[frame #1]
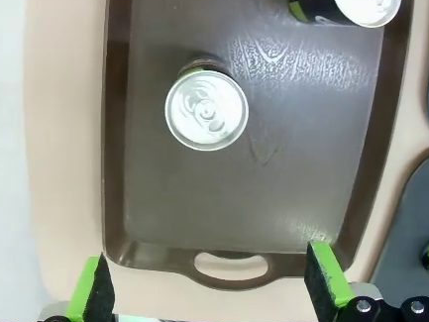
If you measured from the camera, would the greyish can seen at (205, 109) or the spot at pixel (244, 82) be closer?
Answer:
Between the greyish can seen at (205, 109) and the spot at pixel (244, 82), the lens is nearest to the greyish can seen at (205, 109).
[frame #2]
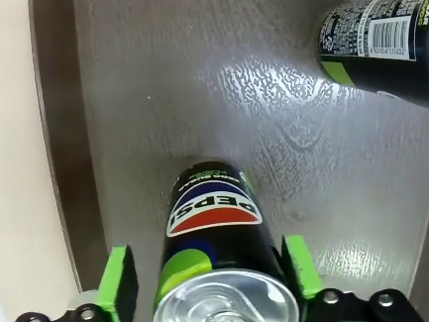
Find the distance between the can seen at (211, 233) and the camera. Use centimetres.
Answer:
In this image, the depth of the can seen at (211, 233) is roughly 13.0 centimeters.
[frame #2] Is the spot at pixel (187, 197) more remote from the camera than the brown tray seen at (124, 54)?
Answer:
no
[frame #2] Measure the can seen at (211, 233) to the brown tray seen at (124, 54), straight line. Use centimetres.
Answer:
The straight-line distance between the can seen at (211, 233) and the brown tray seen at (124, 54) is 12.5 centimeters.
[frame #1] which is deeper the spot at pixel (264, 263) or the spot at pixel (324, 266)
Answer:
Ranking the spot at pixel (264, 263) and the spot at pixel (324, 266) by depth, the farther comes out as the spot at pixel (264, 263).
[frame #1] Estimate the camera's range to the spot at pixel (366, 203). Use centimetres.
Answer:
The spot at pixel (366, 203) is at a depth of 37.5 centimeters.
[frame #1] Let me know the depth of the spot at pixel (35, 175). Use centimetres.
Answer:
The camera sees the spot at pixel (35, 175) at a depth of 36.3 centimeters.
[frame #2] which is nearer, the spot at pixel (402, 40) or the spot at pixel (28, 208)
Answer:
Looking at the spot at pixel (402, 40) and the spot at pixel (28, 208), what sits nearer the lens is the spot at pixel (402, 40).
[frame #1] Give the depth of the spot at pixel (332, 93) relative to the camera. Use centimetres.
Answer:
As far as I can tell, the spot at pixel (332, 93) is 34.3 centimeters from the camera.
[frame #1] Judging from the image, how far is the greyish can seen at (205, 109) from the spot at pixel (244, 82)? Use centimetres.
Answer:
The distance separating the greyish can seen at (205, 109) and the spot at pixel (244, 82) is roughly 12.4 centimeters.
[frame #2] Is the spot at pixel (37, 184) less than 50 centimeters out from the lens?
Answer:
yes
